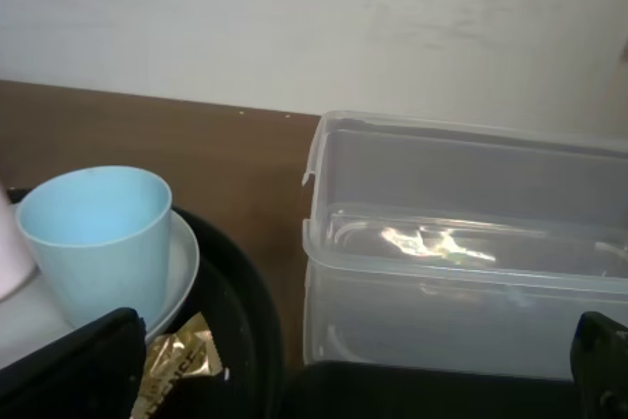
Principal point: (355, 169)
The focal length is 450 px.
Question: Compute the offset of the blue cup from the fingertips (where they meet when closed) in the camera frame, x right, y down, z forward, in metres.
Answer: (-0.168, -0.006, 0.191)

